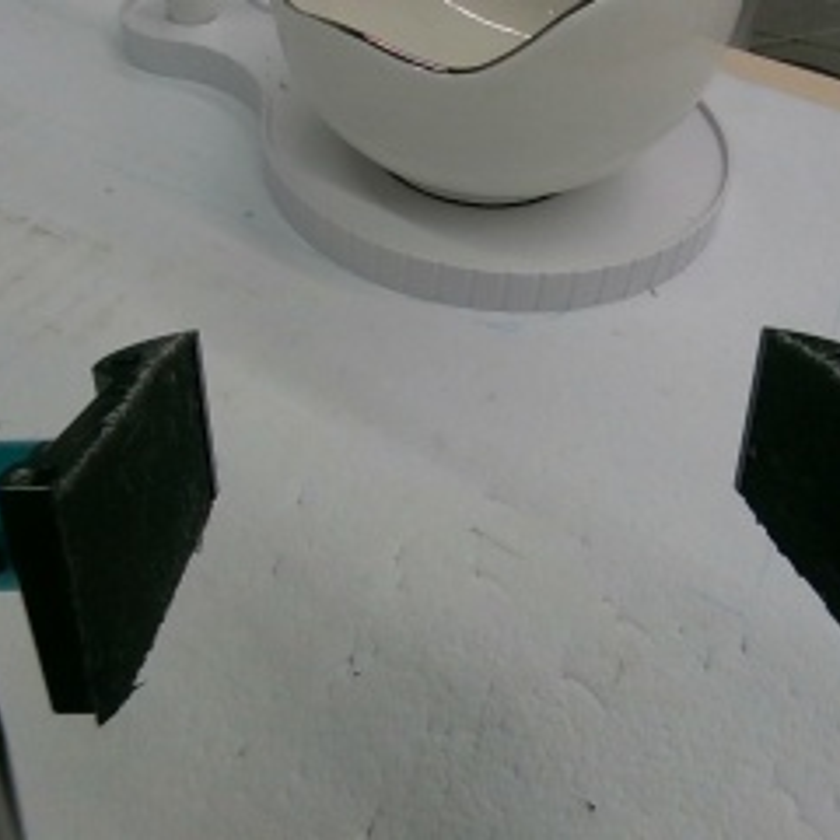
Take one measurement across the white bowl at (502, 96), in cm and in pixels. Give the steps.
True size ≈ 10.7 cm
Opposite edges: (309, 101), (694, 101)
Size in the image = 694 − 309 = 385 px
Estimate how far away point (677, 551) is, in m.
0.18
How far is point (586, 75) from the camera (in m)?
0.18
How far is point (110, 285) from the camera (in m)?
0.23
